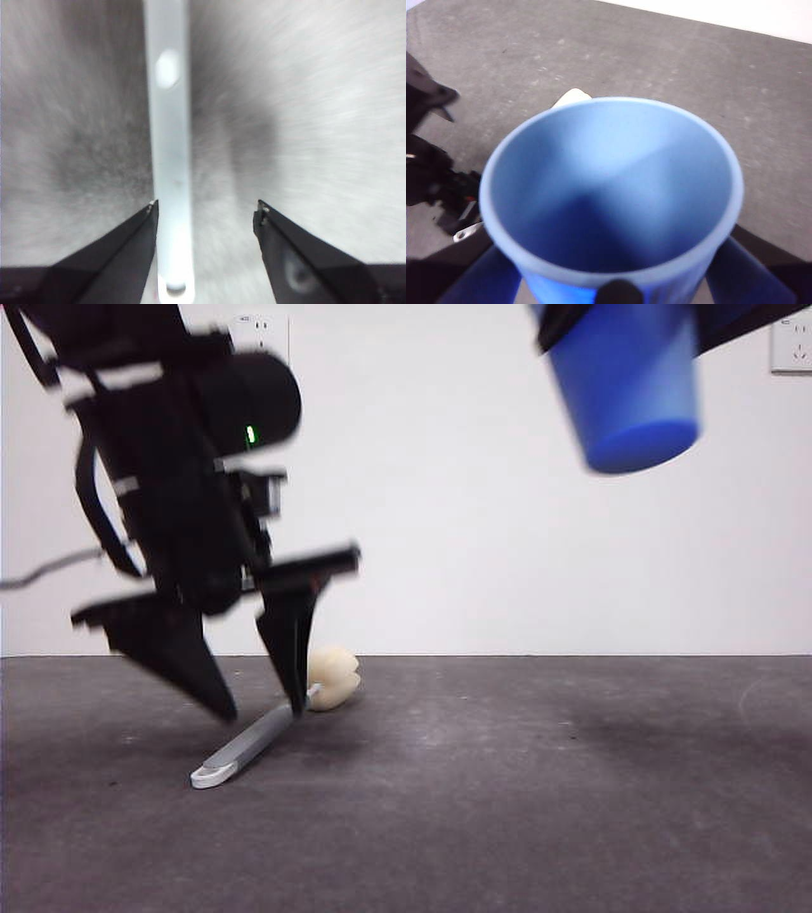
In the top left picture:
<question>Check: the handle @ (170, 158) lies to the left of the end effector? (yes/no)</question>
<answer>yes</answer>
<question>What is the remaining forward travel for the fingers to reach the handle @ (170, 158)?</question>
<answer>3 cm in the pointing direction.</answer>
